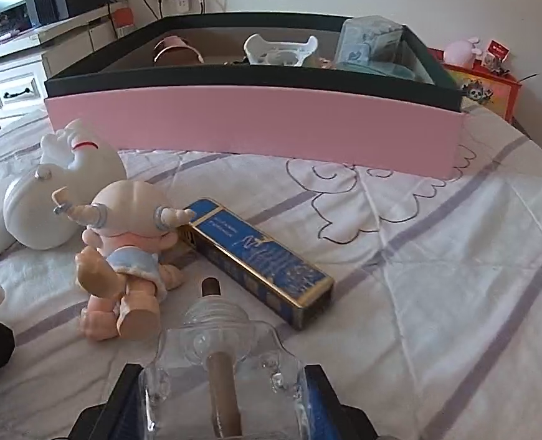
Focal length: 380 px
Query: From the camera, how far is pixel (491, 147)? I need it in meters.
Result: 0.262
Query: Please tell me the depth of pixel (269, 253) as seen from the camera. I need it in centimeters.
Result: 15.4
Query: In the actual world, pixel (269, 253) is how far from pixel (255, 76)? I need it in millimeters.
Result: 114
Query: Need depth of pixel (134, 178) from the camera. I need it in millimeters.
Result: 222
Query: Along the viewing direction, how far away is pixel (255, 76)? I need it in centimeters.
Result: 21.3
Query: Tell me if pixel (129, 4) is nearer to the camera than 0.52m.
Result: nope
